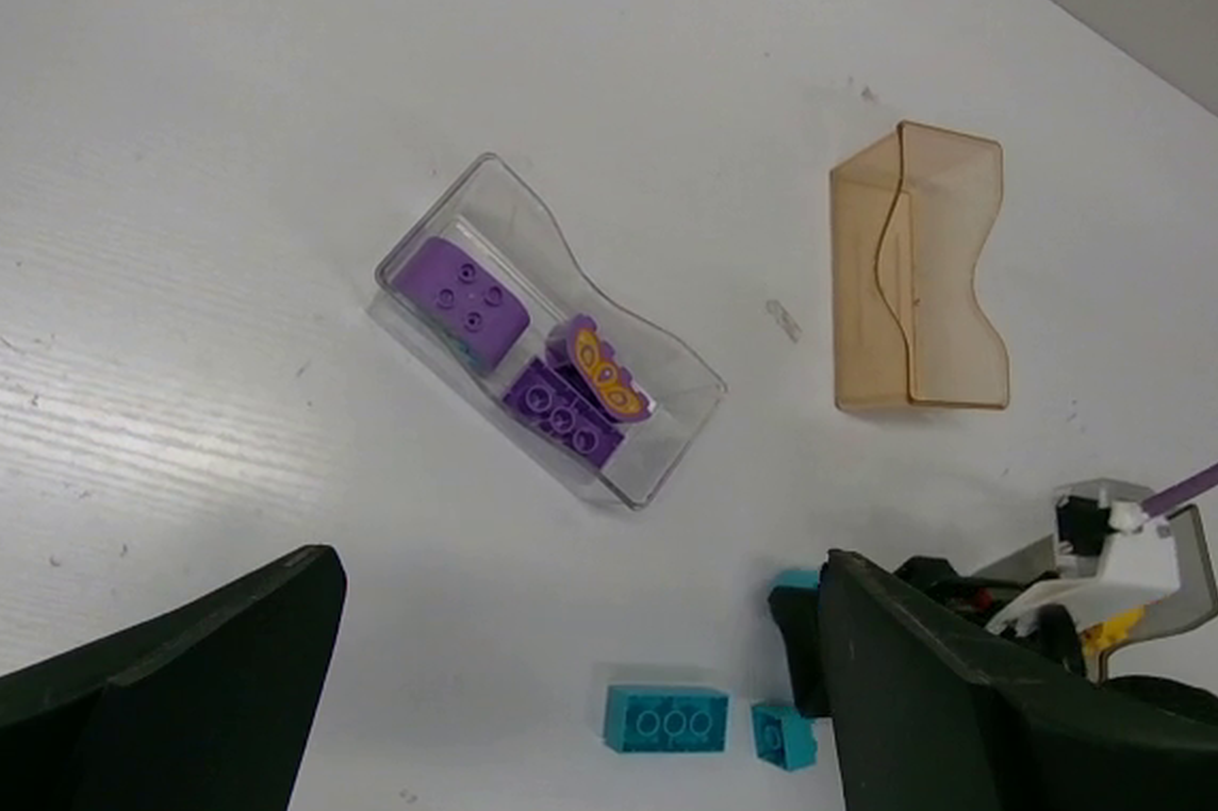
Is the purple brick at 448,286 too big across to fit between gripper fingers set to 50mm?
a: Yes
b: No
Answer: b
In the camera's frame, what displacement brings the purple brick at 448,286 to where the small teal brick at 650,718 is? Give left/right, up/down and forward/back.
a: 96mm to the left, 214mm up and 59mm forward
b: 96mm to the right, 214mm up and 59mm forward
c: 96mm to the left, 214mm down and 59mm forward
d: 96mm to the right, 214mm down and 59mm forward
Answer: d
